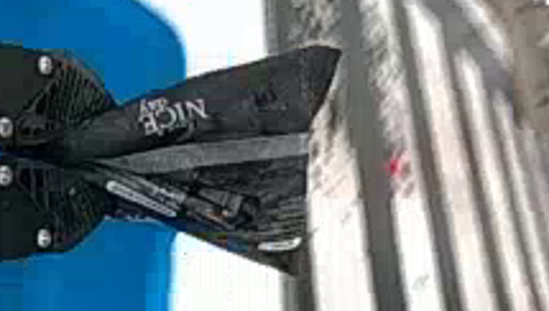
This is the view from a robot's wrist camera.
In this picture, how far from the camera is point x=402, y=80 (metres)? 3.12 metres.
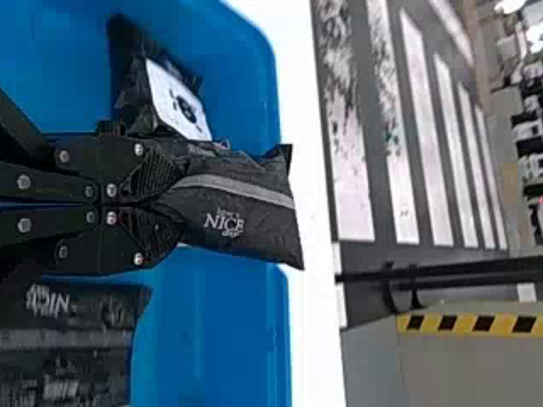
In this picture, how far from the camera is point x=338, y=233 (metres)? 1.87 metres.
